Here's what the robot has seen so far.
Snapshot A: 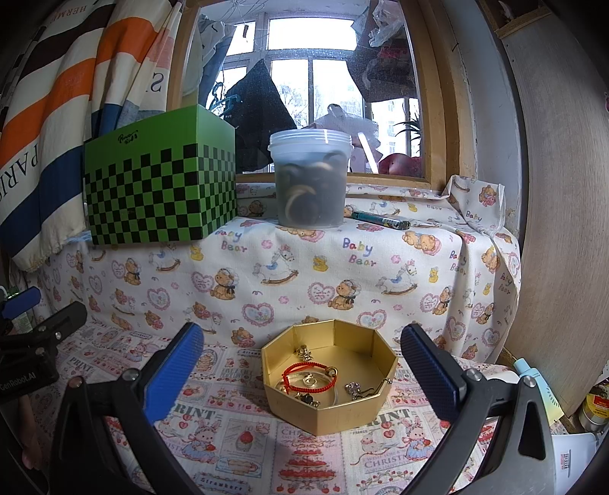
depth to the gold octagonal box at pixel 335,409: 14.1cm
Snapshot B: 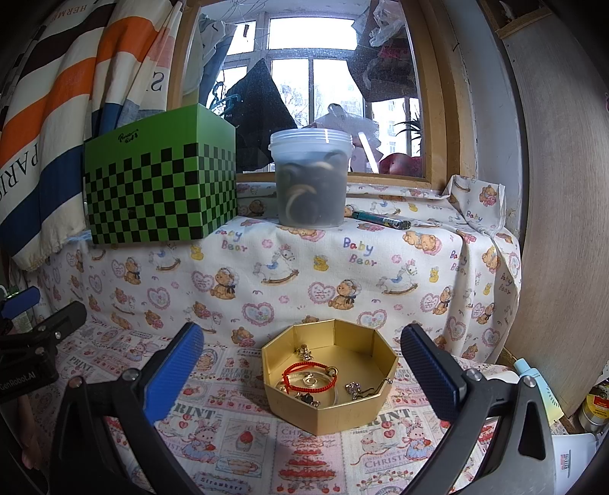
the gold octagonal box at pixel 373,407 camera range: 15.0cm
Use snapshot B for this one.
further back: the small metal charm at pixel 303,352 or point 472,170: Point 472,170
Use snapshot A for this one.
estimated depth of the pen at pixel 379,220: 26.2cm
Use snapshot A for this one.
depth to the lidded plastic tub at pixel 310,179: 22.9cm
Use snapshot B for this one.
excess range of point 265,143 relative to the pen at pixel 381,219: 29.6cm
